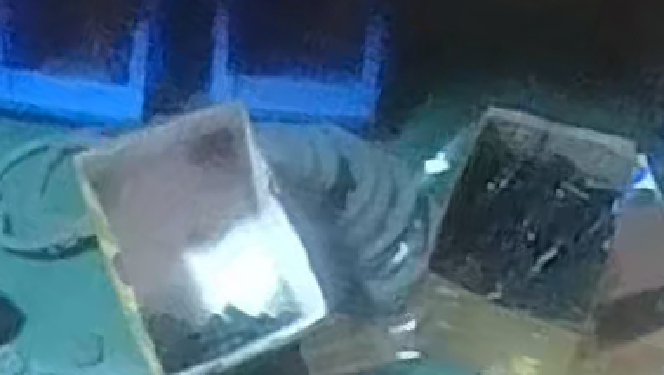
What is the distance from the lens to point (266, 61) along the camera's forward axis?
2.801 feet

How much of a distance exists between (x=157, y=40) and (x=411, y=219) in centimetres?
21.6

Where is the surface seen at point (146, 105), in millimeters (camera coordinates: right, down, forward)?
(-128, -57, 859)

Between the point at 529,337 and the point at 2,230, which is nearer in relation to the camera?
the point at 529,337

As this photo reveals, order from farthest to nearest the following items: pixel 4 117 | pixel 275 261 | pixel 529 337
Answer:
pixel 4 117, pixel 275 261, pixel 529 337

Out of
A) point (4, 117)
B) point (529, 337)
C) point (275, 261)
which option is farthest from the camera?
point (4, 117)

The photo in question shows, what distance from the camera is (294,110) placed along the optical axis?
84.6 cm

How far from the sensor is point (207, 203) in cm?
79.5

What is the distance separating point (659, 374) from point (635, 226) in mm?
104

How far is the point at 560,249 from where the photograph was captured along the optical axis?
755 millimetres

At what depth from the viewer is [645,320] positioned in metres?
0.798

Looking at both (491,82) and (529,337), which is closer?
(529,337)

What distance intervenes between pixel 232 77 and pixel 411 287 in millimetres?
193

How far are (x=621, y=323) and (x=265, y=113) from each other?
0.886 ft

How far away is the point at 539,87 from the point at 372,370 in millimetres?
238

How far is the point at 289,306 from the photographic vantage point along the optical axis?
798 millimetres

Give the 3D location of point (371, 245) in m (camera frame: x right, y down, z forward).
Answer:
(0.025, 0.037, 0.802)

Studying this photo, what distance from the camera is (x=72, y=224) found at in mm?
842

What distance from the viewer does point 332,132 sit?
84.4 centimetres

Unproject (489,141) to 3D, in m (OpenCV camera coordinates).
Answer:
(0.096, -0.028, 0.764)

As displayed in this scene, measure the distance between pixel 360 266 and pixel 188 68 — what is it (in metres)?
0.186

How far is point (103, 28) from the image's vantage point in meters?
0.866
